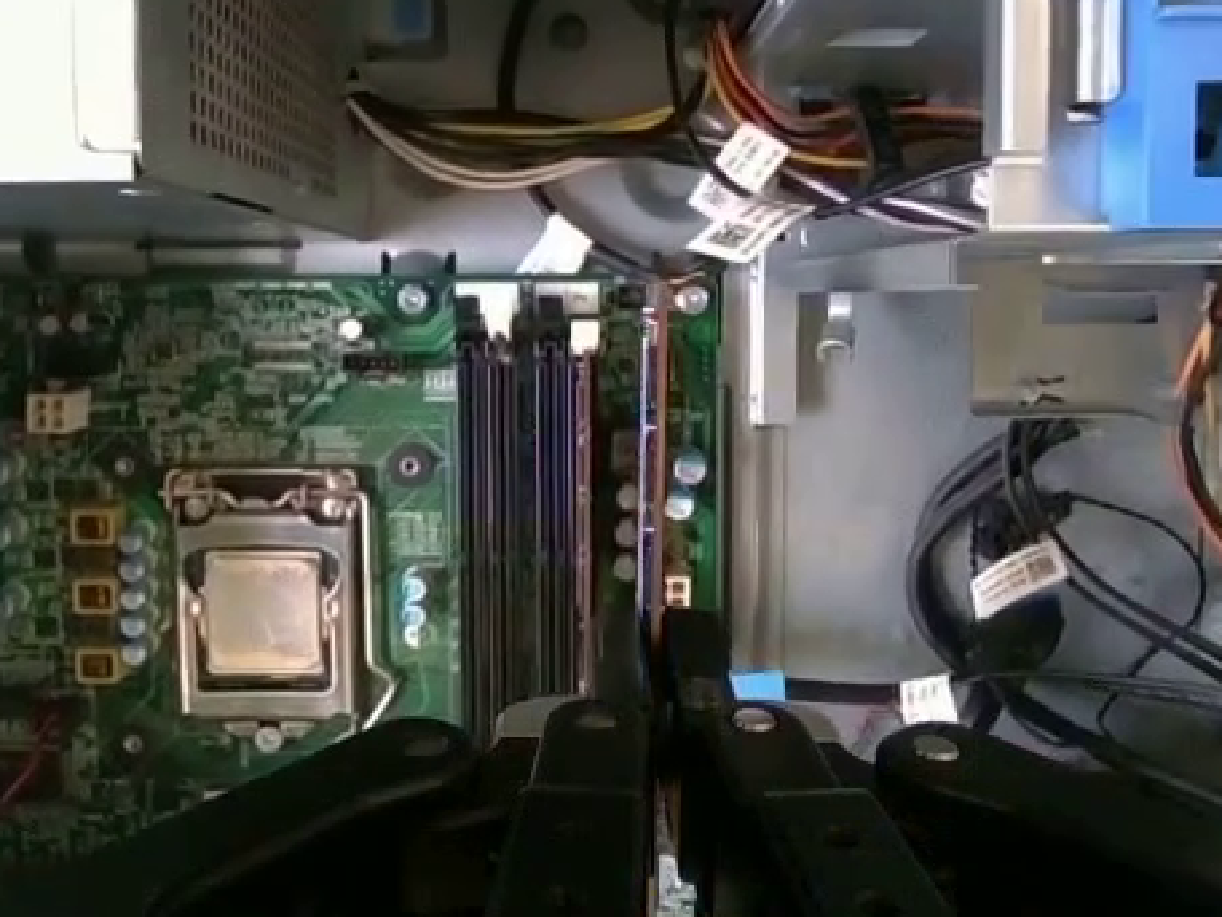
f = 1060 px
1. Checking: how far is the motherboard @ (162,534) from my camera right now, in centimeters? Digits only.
27.7
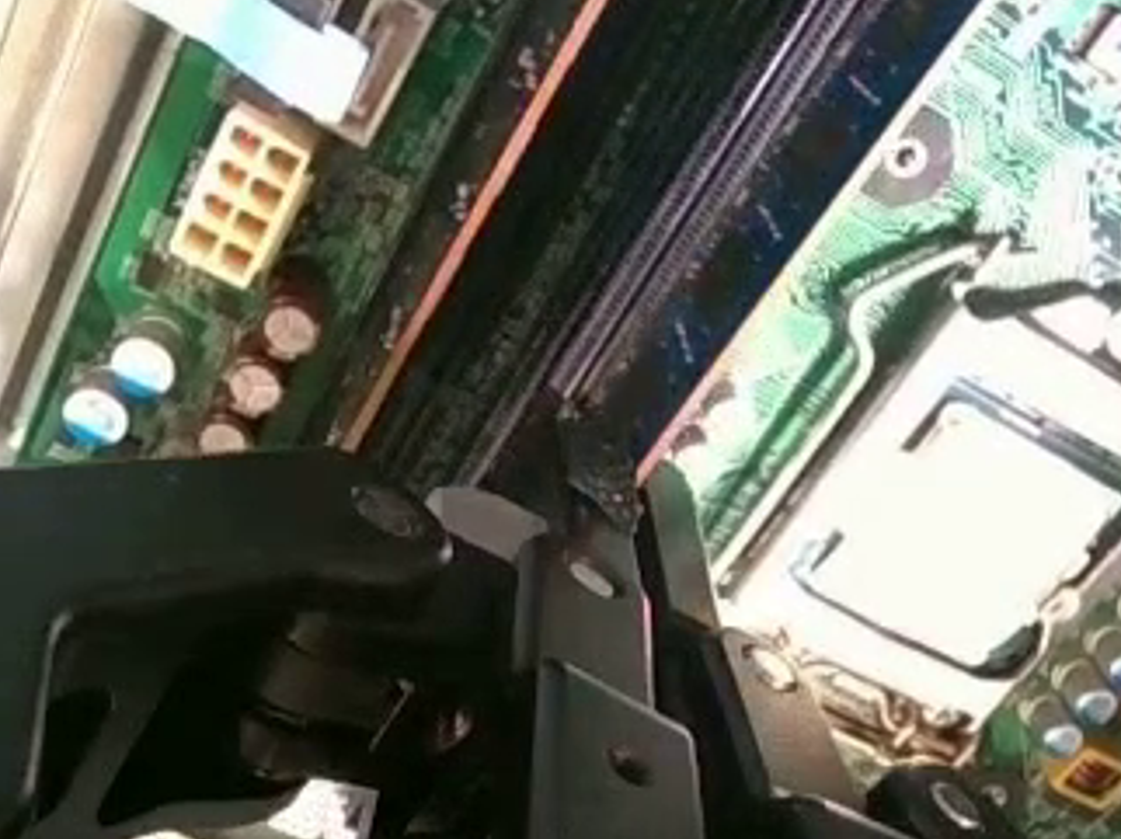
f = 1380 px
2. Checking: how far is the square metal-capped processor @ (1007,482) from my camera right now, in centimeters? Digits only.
18.4
